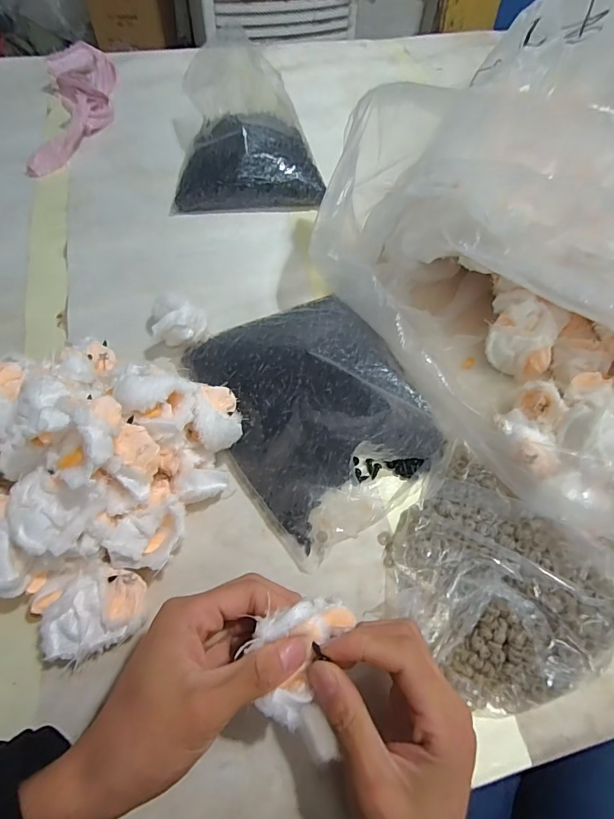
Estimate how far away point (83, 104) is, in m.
0.612
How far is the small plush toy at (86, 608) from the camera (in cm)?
28.5
